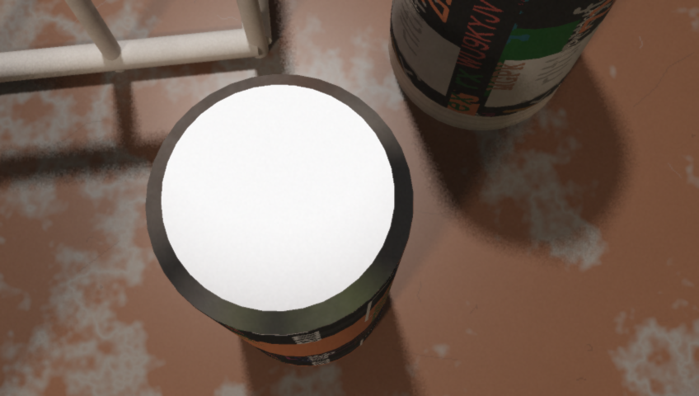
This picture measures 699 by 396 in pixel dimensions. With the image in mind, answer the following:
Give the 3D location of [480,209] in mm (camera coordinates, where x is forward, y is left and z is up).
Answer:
(300, -47, -4)

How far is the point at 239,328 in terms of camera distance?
0.526ft

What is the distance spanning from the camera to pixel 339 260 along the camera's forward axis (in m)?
0.160

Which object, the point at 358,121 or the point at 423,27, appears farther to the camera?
the point at 423,27

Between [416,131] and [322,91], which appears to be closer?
[322,91]

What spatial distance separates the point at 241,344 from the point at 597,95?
157 mm

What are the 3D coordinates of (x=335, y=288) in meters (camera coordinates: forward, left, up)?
(0.158, 0.003, -0.017)

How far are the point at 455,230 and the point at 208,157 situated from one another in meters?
0.150

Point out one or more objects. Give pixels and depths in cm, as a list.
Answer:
- can (283,214): 16.2 cm

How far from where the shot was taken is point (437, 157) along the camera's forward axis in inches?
11.99

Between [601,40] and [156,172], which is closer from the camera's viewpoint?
[156,172]

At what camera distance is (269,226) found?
16.1 cm

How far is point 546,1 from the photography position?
0.209m

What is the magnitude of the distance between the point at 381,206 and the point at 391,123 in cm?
14.8

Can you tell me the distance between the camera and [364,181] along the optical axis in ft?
0.536

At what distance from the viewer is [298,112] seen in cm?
16.7

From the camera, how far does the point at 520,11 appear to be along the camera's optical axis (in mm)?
215
